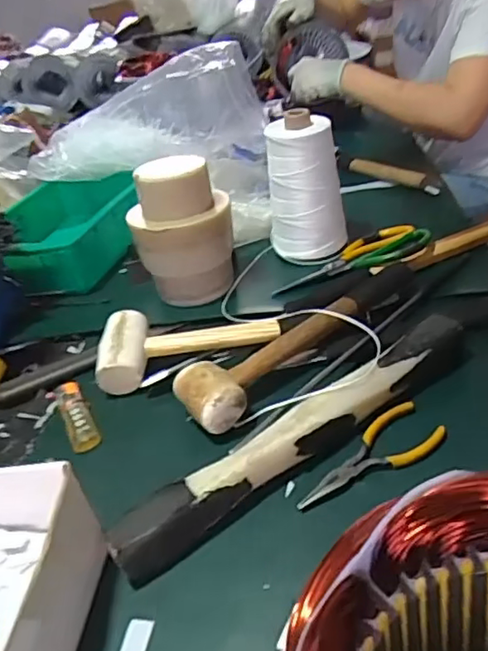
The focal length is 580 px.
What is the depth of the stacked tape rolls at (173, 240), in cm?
63.2
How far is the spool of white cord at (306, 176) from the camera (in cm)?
68.7
